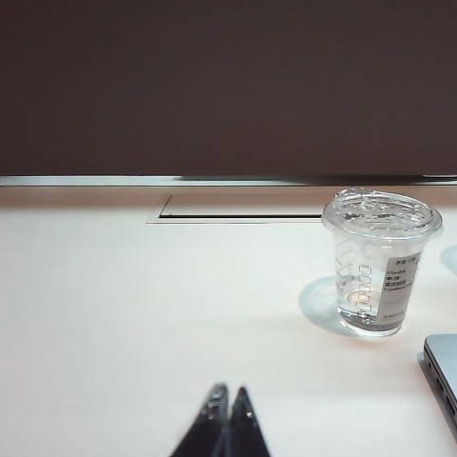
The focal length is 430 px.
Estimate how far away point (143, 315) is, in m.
0.41
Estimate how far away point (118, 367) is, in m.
0.35
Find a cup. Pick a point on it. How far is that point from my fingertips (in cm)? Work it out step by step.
Where the fingertips would meet: at (231, 402), depth ~ 9.5 cm
Cup: at (380, 264), depth ~ 34.1 cm
Forward = object depth - fingertip depth = 34.1 - 9.5 = 24.6 cm
Right of the fingertips ~ 9.3 cm
Down from the fingertips ~ -1.1 cm
Straight-line distance = sqrt(forward**2 + right**2 + down**2) = sqrt(24.6**2 + 9.3**2 + (-1.1)**2) = 26.3 cm
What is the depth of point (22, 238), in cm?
56.2
